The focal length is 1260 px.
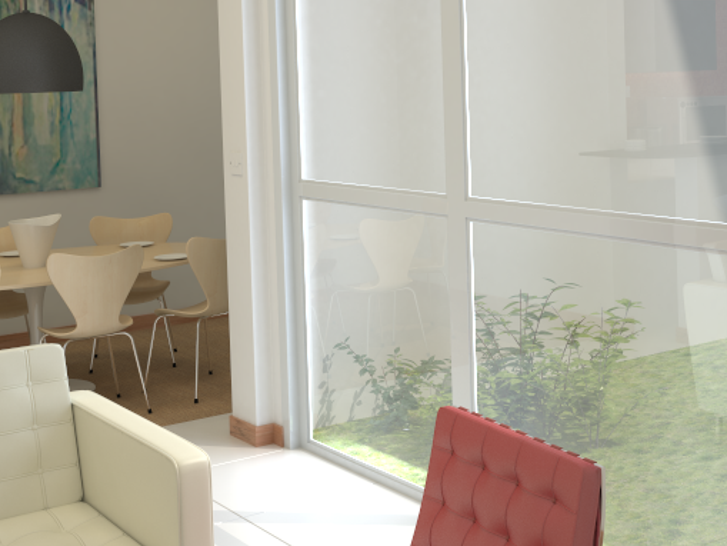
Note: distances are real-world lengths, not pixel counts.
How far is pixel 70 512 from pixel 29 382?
16.6 inches

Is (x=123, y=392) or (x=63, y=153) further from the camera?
(x=63, y=153)

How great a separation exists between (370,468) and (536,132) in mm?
1900

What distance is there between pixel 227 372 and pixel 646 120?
4326mm

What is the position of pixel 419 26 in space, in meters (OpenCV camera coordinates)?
(0.22, -0.98, 4.97)

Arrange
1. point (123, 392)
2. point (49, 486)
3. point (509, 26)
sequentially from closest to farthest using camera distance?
point (49, 486) < point (509, 26) < point (123, 392)

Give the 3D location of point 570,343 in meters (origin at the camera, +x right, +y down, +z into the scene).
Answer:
(0.72, 0.25, 4.41)

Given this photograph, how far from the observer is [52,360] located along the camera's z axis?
164 inches

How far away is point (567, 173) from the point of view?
432cm

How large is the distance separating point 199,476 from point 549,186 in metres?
1.62

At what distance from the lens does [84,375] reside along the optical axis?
7899mm

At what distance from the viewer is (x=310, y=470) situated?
19.1 ft

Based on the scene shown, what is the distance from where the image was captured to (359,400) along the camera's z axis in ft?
18.6

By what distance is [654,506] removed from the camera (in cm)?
416

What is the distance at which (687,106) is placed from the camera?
3800mm

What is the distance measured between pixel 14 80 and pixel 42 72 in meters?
0.15

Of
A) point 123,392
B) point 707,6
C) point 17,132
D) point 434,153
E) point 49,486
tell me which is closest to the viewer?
point 707,6

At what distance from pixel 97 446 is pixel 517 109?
71.4 inches

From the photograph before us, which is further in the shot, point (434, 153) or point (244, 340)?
point (244, 340)

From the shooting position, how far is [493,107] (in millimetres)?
4624

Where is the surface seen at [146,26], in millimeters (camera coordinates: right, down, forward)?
(-1535, -1740, 8946)

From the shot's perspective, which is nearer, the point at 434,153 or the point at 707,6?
the point at 707,6

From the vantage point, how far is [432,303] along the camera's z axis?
16.8 ft
